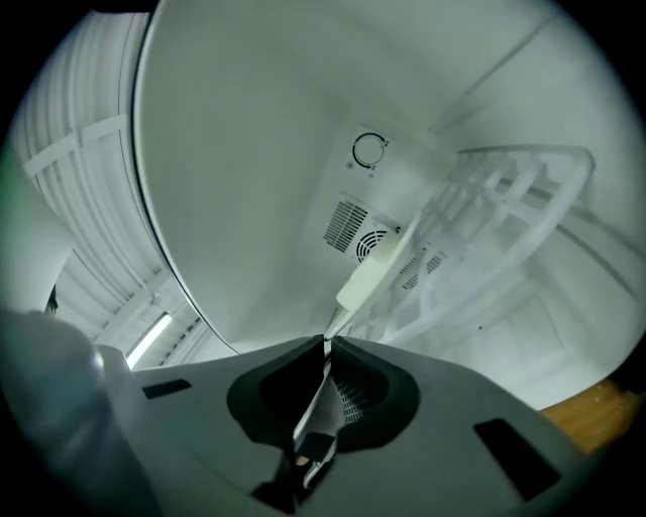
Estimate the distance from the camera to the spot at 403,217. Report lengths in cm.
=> 20.4 cm from the camera.
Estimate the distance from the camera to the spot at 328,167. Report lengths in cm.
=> 20.1 cm from the camera.
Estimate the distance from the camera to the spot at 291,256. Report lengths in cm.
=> 32.1 cm from the camera.
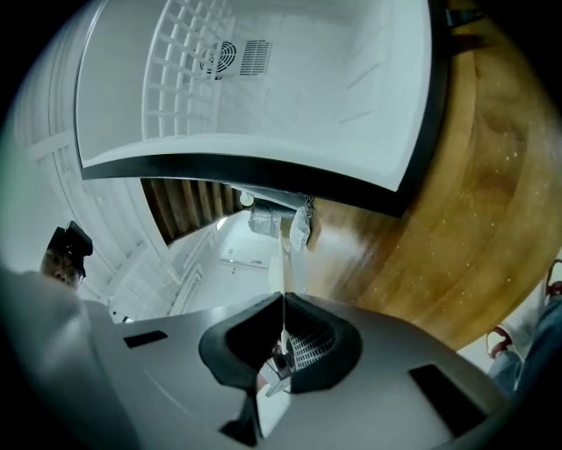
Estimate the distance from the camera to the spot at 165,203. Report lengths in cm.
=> 243.3 cm from the camera.
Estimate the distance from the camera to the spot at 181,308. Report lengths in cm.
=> 281.2 cm from the camera.
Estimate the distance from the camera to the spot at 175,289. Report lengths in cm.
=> 299.1 cm from the camera.
